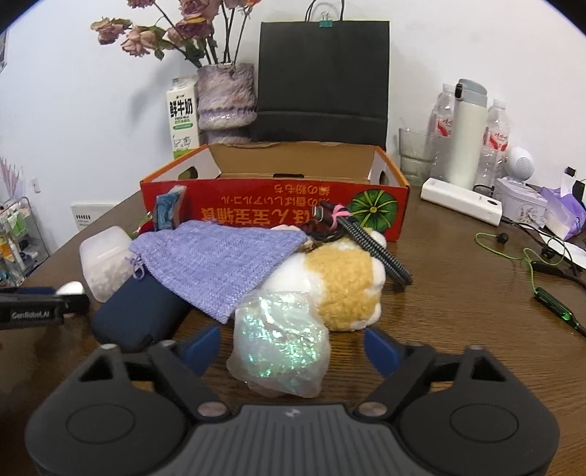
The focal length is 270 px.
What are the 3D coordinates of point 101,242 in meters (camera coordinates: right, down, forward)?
(-0.204, 0.000, 0.241)

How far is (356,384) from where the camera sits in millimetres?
158

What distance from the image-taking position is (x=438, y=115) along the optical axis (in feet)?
1.578

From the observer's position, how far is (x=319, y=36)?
16.46 inches

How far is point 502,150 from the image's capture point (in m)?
0.456

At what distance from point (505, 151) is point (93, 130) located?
124.2 cm

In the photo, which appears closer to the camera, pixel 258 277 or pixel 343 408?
pixel 343 408

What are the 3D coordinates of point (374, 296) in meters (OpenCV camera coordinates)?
(0.055, 0.039, 0.176)

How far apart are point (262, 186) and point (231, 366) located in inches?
7.84

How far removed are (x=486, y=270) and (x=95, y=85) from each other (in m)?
1.137

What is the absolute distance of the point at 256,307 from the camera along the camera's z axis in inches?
5.70

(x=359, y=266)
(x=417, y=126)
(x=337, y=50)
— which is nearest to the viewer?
(x=359, y=266)

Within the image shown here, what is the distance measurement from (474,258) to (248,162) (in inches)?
16.67

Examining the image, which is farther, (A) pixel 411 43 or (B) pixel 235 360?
(A) pixel 411 43

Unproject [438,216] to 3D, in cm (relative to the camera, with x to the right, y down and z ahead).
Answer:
(22.5, -3.8, 38.2)

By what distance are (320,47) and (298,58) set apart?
1.92 inches

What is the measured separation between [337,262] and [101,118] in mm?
975

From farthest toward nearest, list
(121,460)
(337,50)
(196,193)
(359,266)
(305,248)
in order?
(337,50) > (196,193) > (305,248) > (359,266) > (121,460)

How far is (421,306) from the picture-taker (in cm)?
21.9

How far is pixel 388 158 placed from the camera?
15.14 inches

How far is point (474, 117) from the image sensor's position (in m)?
0.372

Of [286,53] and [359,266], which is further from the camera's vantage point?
[286,53]

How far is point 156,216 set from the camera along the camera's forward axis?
0.255 metres
